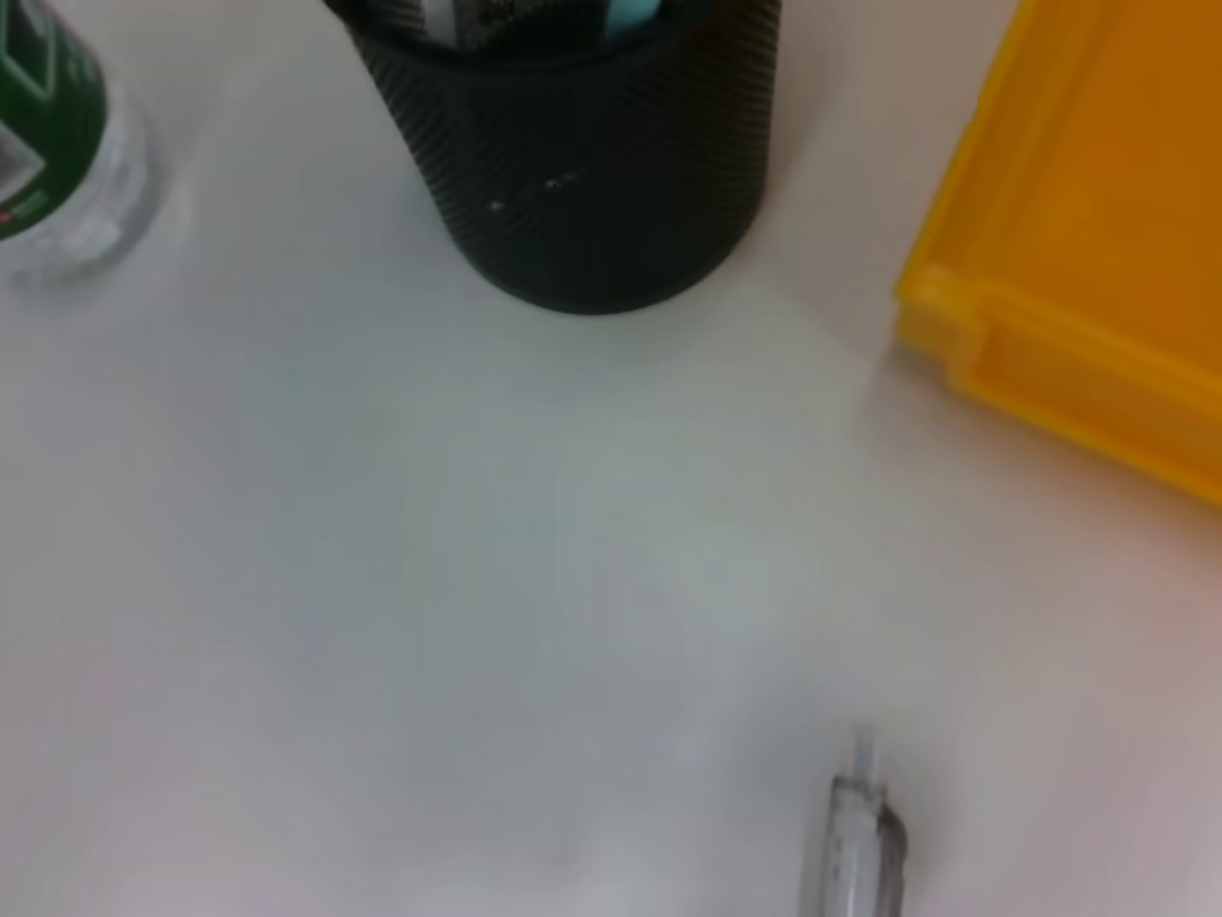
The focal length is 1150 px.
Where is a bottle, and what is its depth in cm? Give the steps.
Pixel: (79, 157)
Endpoints: (79, 39), (79, 274)
Apparent size = 274 − 39 = 235 px
True size ≈ 5.4 cm
Depth = focal length × true size ÷ apparent size = 1150 × 5.4 ÷ 235 = 26.4 cm
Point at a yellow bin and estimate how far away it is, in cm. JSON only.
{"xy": [1062, 277], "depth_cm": 25.3}
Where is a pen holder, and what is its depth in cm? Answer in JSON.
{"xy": [596, 170], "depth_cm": 20.4}
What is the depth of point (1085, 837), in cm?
22.7
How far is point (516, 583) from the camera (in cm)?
25.0
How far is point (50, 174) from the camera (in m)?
0.24
